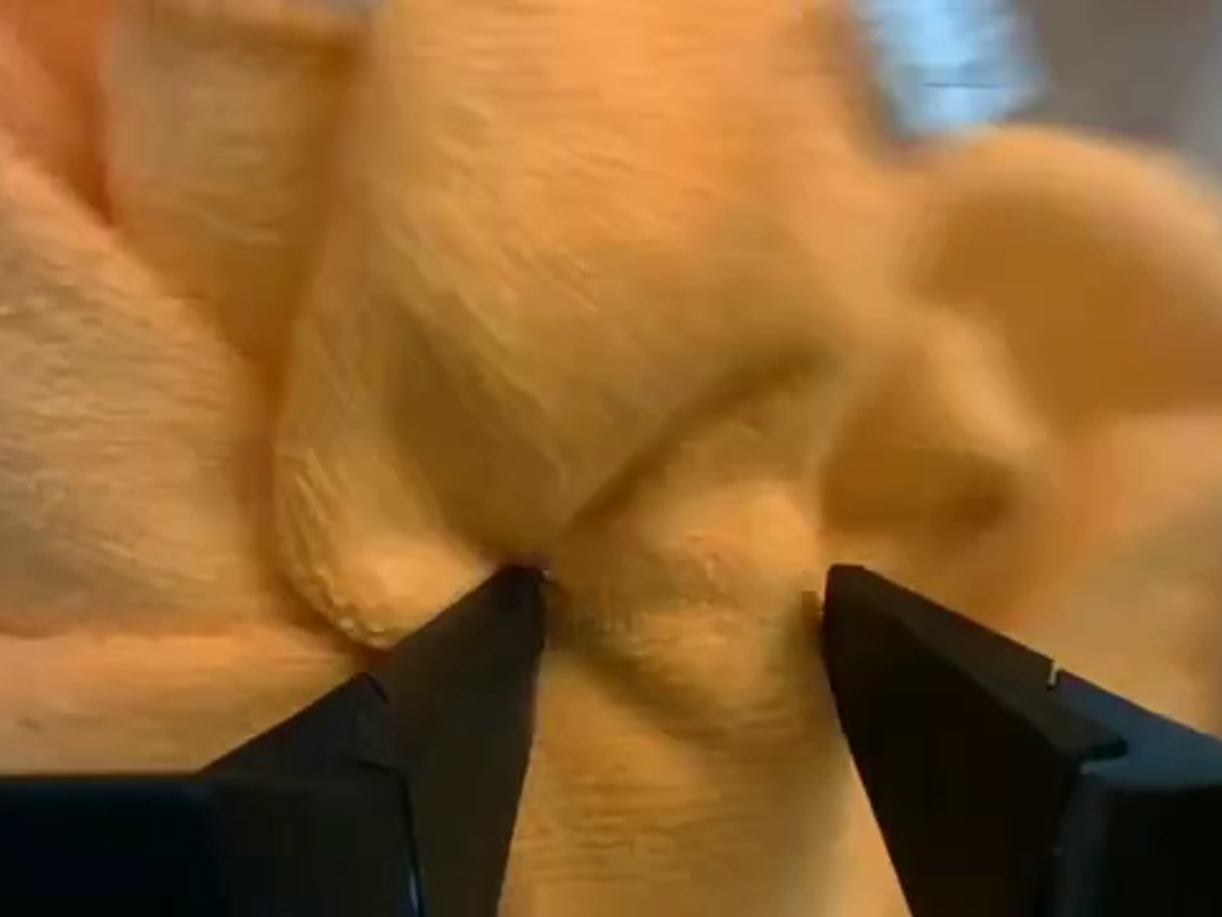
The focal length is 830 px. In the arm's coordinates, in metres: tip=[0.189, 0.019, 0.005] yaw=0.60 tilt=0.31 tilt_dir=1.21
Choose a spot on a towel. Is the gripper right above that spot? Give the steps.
Towel: at (324, 304)
Where the gripper would land: (691, 602)
Offset right in the image ≈ -0.044 m
Offset up in the image ≈ 0.039 m
Image right, in the arm's axes = (cos(yaw), sin(yaw)) = (cos(0.60), sin(0.60)) = (0.825, 0.565)
Image up, in the arm's axes = (-sin(yaw), cos(yaw)) = (-0.565, 0.825)
Move = offset right * image right + offset up * image up = -0.044 * (0.825, 0.565) + 0.039 * (-0.565, 0.825) = (-0.058, 0.007) m
New position = tip + move = (0.189, 0.019) + (-0.058, 0.007) = (0.131, 0.026) m
Length of the move = sqrt((-0.058)^2 + 0.007^2) = 0.058 m
Lined up (within 0.02 m)? 0.058 >= 0.02, so no
